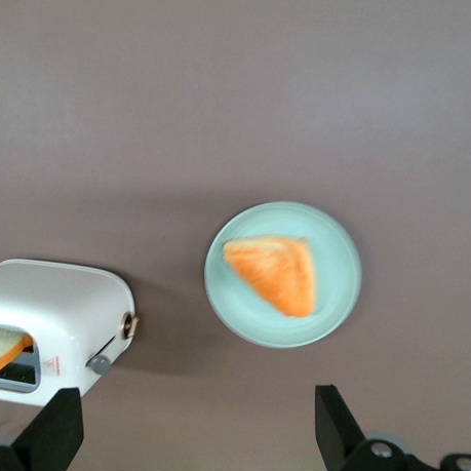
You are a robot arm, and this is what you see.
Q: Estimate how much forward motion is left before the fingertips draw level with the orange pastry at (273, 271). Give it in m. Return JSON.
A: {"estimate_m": 0.346}
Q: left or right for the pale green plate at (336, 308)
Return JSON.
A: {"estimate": "right"}
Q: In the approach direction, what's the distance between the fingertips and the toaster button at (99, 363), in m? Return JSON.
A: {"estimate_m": 0.287}
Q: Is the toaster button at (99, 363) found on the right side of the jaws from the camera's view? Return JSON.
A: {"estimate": false}
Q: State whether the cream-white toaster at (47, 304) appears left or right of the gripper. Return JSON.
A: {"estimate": "left"}
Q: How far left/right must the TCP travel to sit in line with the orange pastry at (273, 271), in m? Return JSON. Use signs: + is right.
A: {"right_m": 0.066}
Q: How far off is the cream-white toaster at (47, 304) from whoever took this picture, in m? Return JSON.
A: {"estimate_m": 0.463}
